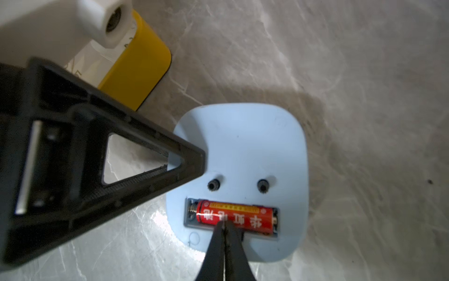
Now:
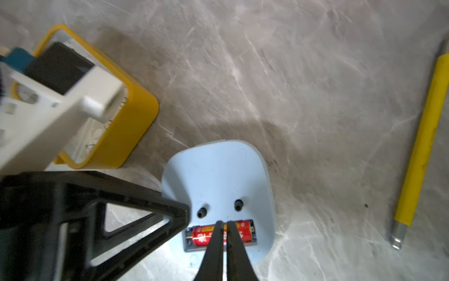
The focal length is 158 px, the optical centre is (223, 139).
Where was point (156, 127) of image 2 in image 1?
[166, 82]
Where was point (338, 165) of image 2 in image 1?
[393, 129]
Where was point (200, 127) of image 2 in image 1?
[218, 82]
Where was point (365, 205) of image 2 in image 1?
[429, 181]
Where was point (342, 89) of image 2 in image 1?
[405, 35]
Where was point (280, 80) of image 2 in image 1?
[320, 26]
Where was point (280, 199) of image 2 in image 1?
[313, 169]
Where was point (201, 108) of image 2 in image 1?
[220, 60]
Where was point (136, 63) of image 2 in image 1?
[148, 10]
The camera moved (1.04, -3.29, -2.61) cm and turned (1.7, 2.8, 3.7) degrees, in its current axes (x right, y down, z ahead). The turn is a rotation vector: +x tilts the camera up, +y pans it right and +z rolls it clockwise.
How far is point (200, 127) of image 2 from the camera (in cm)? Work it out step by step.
In image 1: (218, 82)
Lens distortion: small
With the camera's turn undone = (218, 82) rotated by (-1.7, -2.8, -3.7) degrees = (207, 88)
Shift in y = 88 - 127 = -39 px
Pixels from centre = 88 - 139 = -51 px
Depth = (focal length * move down - pixels from centre * move ahead) / shift = (158 * (-3.29) - (-51) * (-2.61)) / (-39) = (-519.82 - 133.11) / (-39) = -652.93 / (-39) = 16.7 cm
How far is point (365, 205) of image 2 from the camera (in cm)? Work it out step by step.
In image 1: (429, 181)
Lens distortion: small, but non-square pixels can throw off triangulation
Depth by eye: about 13.9 cm
